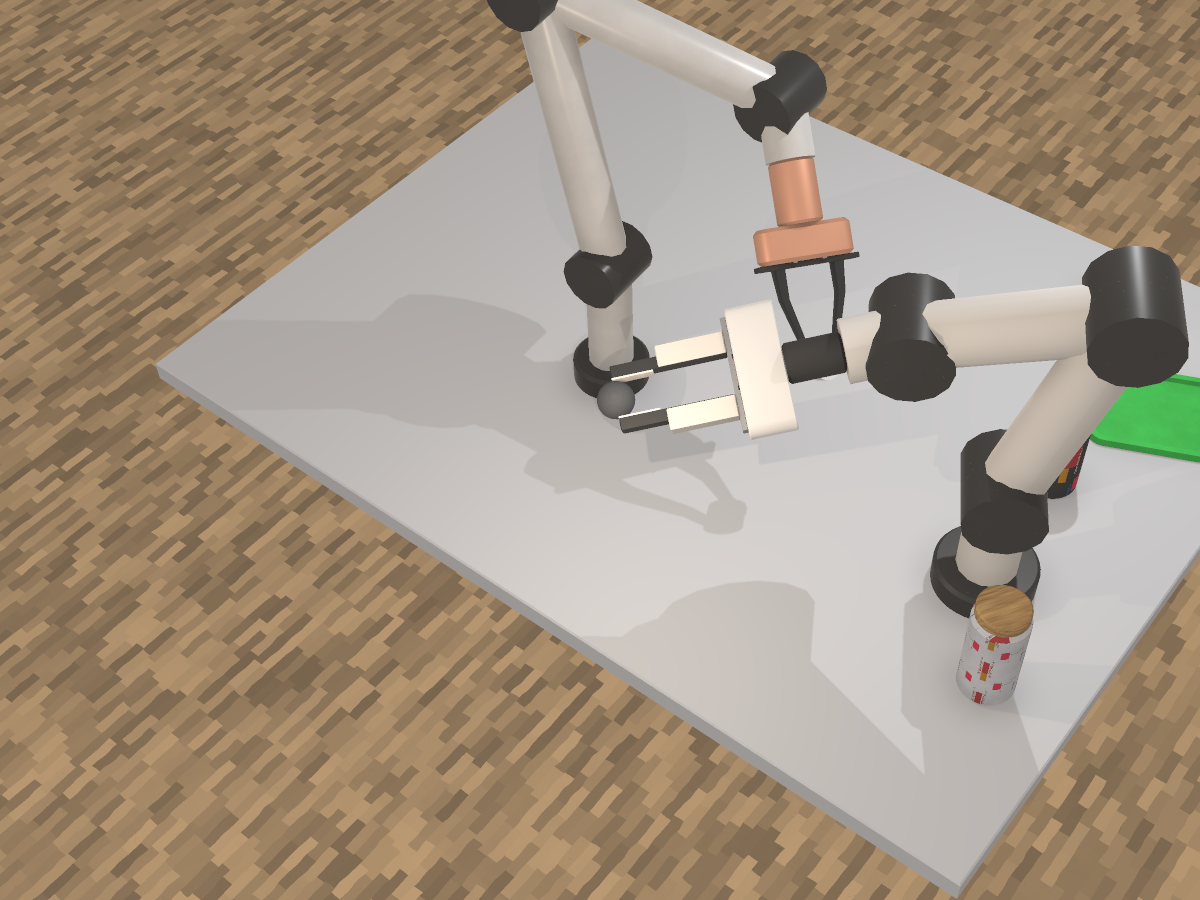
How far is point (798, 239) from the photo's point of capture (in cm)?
180.7

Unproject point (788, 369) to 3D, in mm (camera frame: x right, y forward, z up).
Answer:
(191, 1678, 82)

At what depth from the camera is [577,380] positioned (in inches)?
81.09

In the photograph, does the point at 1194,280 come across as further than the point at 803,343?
Yes

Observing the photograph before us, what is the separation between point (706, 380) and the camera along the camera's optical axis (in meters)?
2.071

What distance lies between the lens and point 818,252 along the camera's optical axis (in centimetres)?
181.2

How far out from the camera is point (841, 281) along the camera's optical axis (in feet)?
5.996

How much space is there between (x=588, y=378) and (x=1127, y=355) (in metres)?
0.726

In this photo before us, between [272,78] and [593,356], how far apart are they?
2.045m

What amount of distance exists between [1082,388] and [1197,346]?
1.980ft

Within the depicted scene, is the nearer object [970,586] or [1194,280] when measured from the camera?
[970,586]

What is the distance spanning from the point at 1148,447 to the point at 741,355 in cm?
58.1

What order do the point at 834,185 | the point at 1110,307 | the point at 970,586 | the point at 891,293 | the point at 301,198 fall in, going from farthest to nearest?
the point at 301,198 > the point at 834,185 > the point at 970,586 > the point at 891,293 > the point at 1110,307

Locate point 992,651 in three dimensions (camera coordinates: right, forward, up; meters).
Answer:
(0.396, 1.666, -0.203)

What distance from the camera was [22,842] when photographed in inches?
98.74

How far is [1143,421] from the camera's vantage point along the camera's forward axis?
200.0 cm

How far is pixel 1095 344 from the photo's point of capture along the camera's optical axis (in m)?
1.498

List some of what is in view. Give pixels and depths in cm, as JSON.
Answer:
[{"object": "jar", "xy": [995, 645], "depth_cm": 165.8}]
